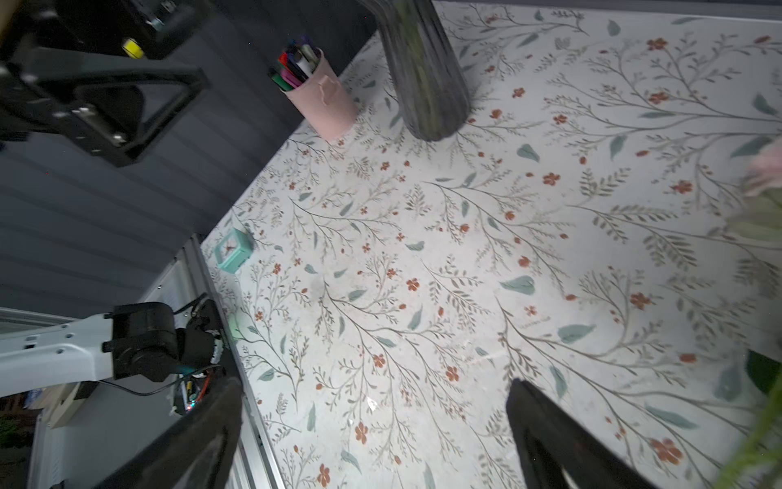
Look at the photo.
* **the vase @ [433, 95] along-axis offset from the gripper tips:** 34 centimeters
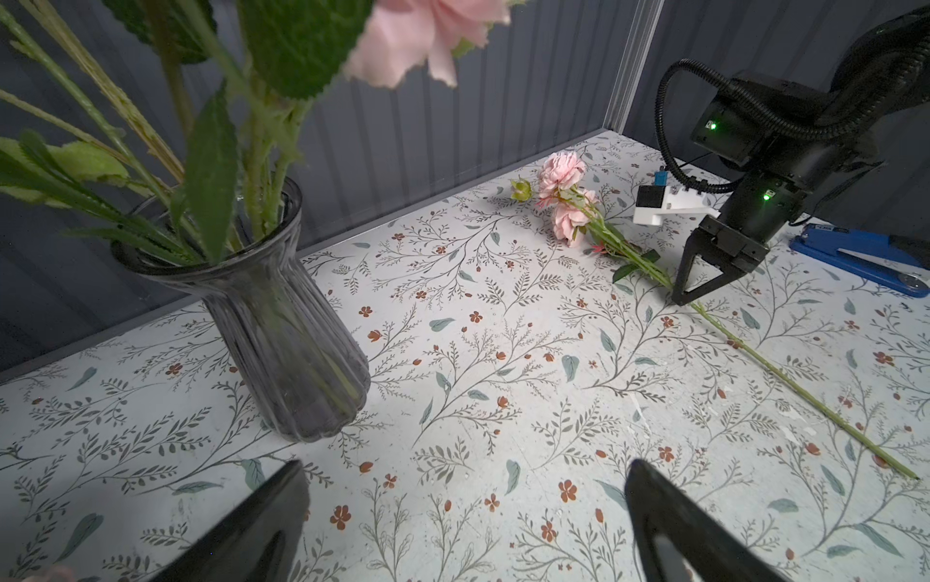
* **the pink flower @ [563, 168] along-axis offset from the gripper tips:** 43 centimeters
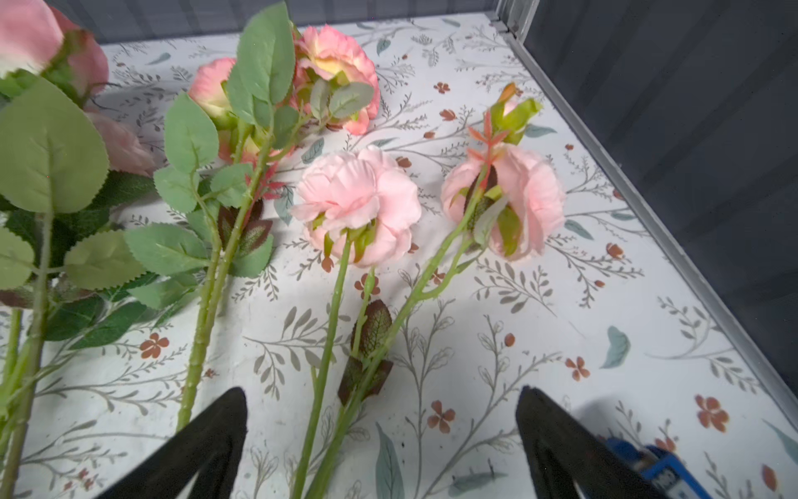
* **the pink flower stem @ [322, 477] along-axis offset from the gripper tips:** 1 centimeter
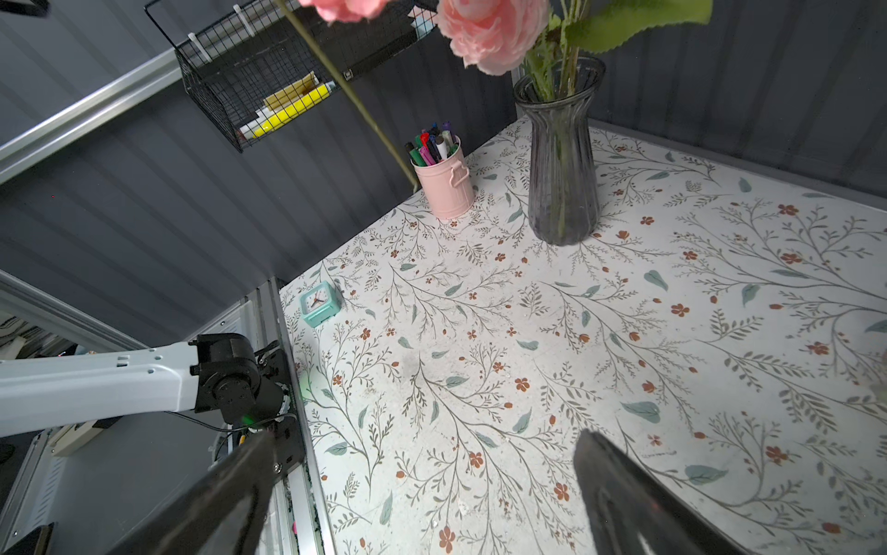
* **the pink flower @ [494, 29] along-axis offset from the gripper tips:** 18 centimeters
